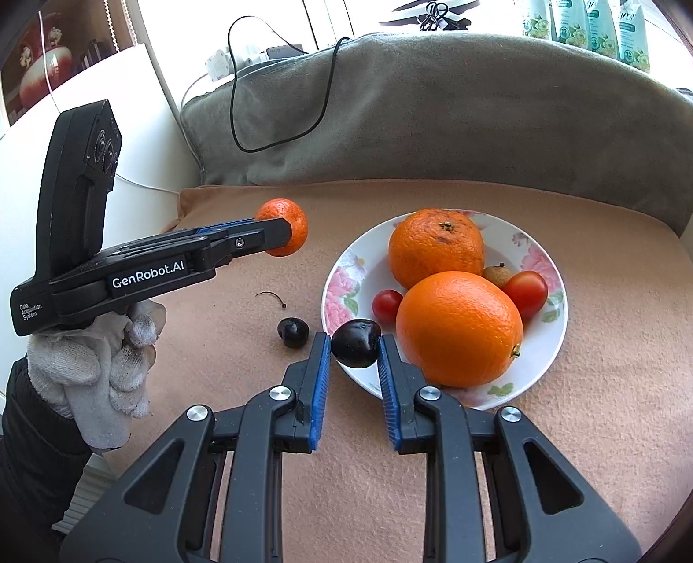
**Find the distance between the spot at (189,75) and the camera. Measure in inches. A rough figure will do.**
14 inches

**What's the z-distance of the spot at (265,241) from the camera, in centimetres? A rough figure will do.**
15 centimetres

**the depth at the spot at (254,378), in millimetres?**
199 millimetres

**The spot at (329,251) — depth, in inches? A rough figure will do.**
11 inches

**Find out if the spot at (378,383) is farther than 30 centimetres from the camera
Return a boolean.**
False

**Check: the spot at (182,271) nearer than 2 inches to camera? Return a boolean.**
False

